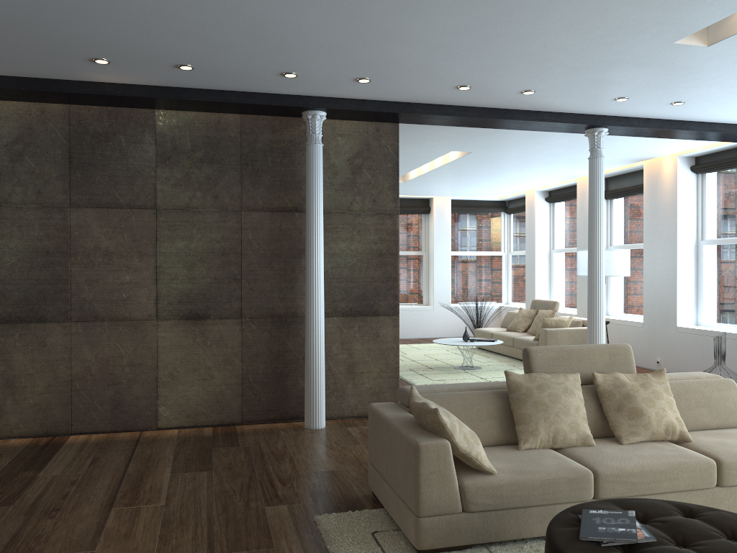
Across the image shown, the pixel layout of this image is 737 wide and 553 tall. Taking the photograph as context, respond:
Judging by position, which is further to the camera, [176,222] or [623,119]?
[623,119]

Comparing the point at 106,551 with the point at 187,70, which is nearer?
the point at 106,551

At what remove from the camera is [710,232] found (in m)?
8.64

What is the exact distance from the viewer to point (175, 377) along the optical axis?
229 inches

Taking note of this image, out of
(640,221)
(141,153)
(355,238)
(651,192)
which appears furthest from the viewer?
(640,221)

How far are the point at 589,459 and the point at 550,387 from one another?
499 mm

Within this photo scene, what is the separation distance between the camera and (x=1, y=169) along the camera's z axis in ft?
17.9

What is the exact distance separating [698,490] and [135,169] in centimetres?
497

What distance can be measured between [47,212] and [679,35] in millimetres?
5131

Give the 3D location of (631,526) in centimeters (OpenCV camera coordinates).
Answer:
(108, 103, 262)

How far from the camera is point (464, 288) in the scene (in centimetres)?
1413

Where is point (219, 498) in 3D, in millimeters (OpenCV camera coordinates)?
(-943, 1409, 4050)

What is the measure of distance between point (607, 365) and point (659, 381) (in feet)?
1.09

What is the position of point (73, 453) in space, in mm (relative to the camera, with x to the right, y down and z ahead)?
(-2329, 1402, 5044)

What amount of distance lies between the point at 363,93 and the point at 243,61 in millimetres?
1223

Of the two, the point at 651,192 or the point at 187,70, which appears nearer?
the point at 187,70

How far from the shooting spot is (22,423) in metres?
5.51

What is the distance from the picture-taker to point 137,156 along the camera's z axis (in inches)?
225

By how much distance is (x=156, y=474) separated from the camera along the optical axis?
4523mm

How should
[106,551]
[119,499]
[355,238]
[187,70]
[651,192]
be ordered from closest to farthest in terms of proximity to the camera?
[106,551], [119,499], [187,70], [355,238], [651,192]

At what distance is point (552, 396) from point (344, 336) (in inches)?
107

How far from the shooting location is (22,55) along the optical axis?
4586 millimetres

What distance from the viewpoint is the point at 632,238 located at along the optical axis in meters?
10.2
